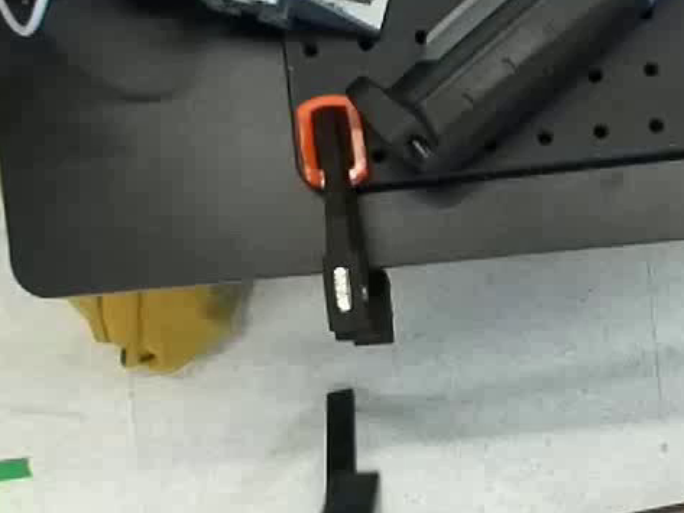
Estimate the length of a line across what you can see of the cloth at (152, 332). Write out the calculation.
True size ≈ 14.6 cm
Edges: (95, 337), (233, 325)
Apparent size = √((233 − 95)² + (337 − 325)²) = 139 px
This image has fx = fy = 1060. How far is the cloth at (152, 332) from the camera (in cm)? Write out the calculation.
Depth = focal length × true size ÷ apparent size = 1060 × 14.6 ÷ 139 = 111.3 cm
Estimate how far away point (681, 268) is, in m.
1.25
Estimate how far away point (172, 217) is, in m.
0.51
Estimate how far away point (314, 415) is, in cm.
125.1
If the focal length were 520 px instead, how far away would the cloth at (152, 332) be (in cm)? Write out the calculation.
Depth = focal length × true size ÷ apparent size = 520 × 14.6 ÷ 139 = 54.6 cm
